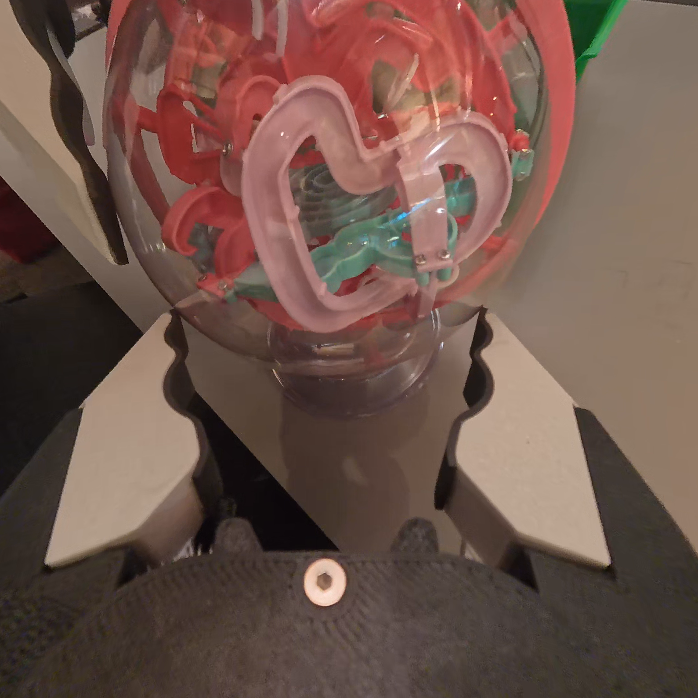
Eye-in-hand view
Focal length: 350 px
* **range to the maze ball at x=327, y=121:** 0.079 m
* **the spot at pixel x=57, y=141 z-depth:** 0.089 m
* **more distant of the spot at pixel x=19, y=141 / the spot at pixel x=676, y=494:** the spot at pixel x=676, y=494
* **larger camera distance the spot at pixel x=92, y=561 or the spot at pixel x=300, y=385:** the spot at pixel x=300, y=385
